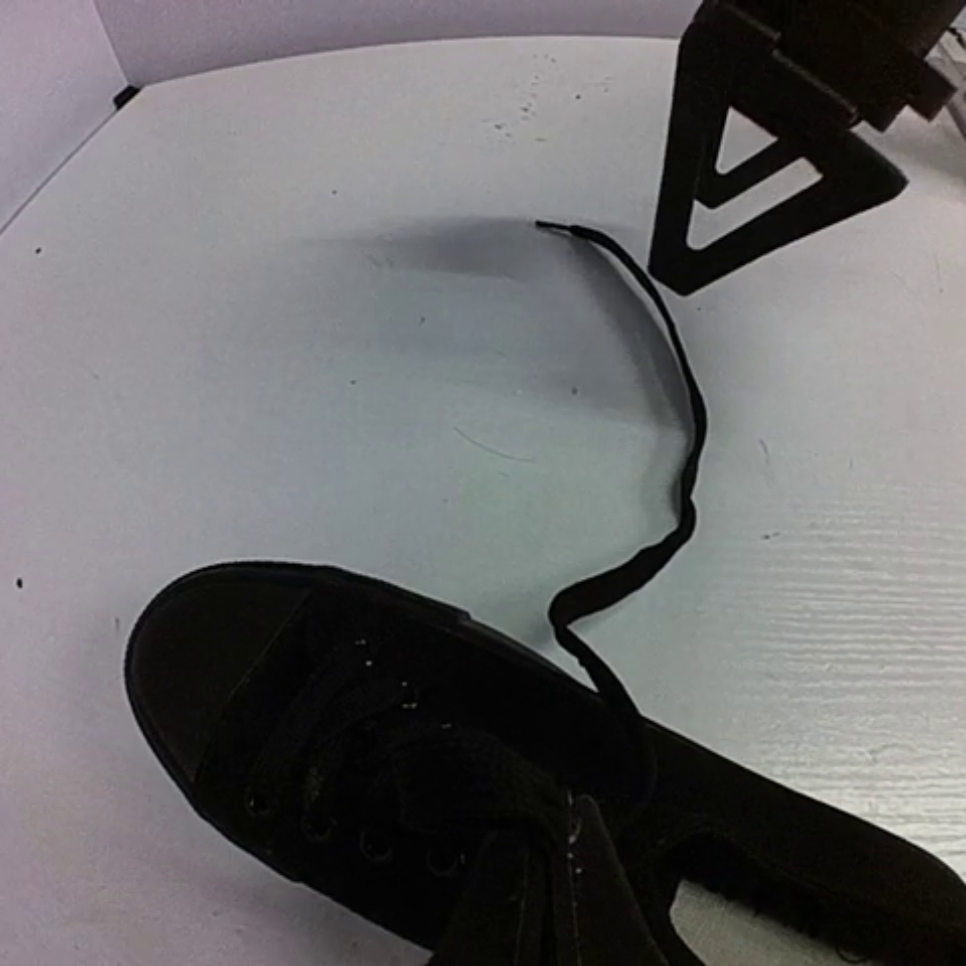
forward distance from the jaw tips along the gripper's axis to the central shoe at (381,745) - 4.2 cm
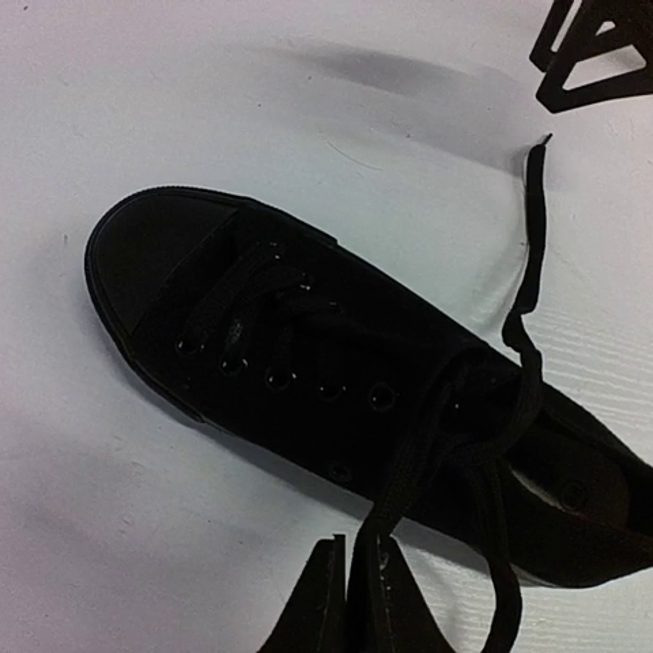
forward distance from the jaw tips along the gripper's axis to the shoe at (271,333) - 6.6 cm
